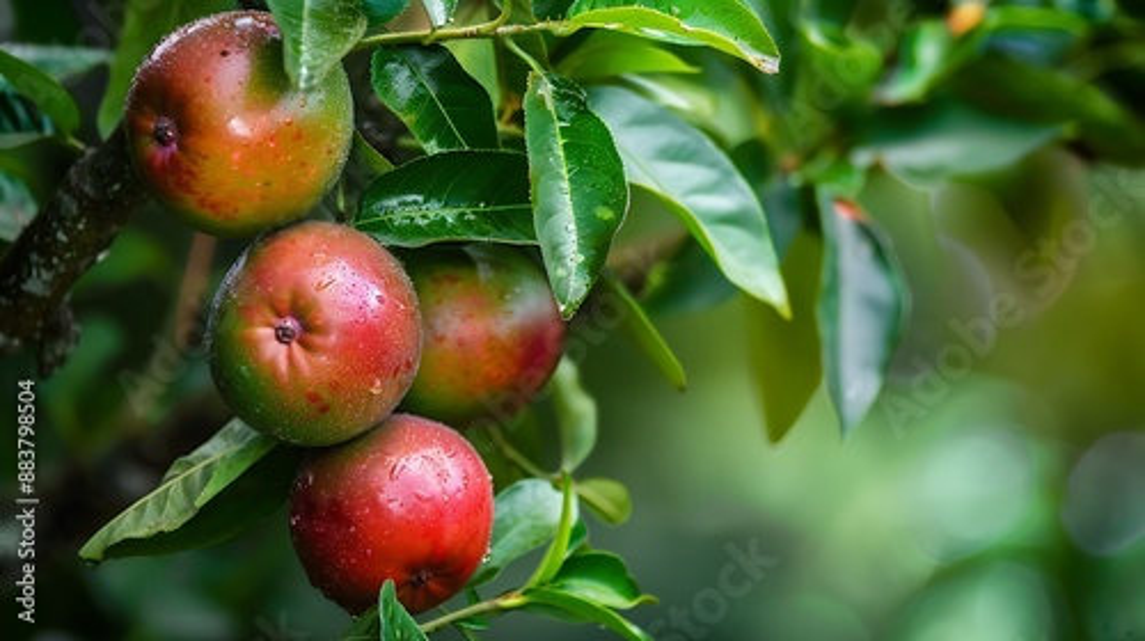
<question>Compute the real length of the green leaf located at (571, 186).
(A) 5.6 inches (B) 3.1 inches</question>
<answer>B</answer>
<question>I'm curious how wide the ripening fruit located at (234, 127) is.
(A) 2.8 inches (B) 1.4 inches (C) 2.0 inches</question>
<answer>A</answer>
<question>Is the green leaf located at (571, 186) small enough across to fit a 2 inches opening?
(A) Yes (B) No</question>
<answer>A</answer>
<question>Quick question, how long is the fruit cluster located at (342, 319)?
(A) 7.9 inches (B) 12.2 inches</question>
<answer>A</answer>
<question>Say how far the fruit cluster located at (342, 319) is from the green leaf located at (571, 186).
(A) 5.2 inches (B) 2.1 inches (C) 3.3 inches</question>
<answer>C</answer>
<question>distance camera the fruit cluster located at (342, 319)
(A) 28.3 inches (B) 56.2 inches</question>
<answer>A</answer>
